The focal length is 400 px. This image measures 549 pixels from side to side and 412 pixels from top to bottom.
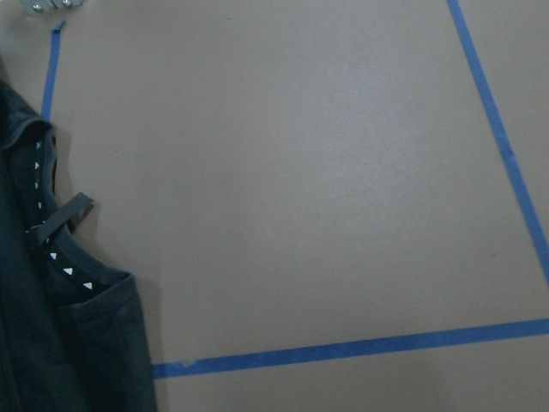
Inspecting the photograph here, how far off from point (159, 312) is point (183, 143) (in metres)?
0.145

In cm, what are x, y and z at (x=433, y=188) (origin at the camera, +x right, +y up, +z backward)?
(12.3, 1.3, -31.0)

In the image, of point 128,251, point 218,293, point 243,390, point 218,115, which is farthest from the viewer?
point 218,115

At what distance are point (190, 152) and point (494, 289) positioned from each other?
0.261m

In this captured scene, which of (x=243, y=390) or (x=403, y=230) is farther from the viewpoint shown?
(x=403, y=230)

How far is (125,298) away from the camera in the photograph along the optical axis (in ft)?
0.972

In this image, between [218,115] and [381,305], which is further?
[218,115]

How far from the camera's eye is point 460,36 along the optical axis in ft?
1.182

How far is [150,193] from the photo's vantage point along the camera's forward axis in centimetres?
33.8

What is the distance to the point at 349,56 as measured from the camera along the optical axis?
14.42 inches

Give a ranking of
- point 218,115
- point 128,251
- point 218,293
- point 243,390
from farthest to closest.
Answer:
point 218,115 → point 128,251 → point 218,293 → point 243,390

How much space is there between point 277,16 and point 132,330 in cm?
31.5

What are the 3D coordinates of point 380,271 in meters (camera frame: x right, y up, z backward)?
(0.077, -0.049, -0.291)

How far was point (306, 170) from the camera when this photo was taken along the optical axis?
329mm

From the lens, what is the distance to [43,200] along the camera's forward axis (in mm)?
343

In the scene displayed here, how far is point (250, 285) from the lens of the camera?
0.298 m

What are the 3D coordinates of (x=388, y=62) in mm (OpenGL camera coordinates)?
(102, 129, -359)

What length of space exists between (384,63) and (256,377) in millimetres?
284

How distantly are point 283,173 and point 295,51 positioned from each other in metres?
0.129

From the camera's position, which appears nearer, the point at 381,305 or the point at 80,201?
the point at 381,305

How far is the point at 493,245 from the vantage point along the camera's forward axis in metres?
0.289

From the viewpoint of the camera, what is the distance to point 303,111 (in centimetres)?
35.0

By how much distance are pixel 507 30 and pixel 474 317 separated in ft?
0.853
